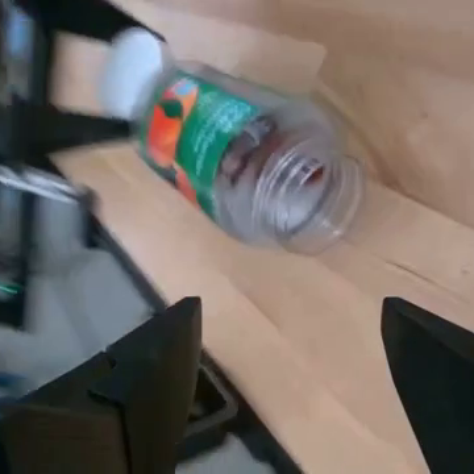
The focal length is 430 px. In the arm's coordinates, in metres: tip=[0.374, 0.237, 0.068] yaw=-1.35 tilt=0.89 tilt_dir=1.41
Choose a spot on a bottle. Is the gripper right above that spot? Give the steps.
Bottle: pixel (246, 138)
Where the gripper would land: (440, 280)
Error right in the picture ≈ -0.051 m
Error up in the picture ≈ 0.053 m
Picture right, in the arm's axes = (cos(yaw), sin(yaw)) = (cos(-1.35), sin(-1.35)) = (0.219, -0.976)
Picture up, in the arm's axes = (-sin(yaw), cos(yaw)) = (0.976, 0.219)
Move = error right × picture right + error up × picture up = -0.051 × (0.219, -0.976) + 0.053 × (0.976, 0.219) = (0.041, 0.061) m
Goal = tip + move = (0.374, 0.237) + (0.041, 0.061) = (0.415, 0.298) m
Length of the move = √(0.041² + 0.061²) = 0.073 m
Lined up (within 0.02 m)? 0.073 ≥ 0.02, so no
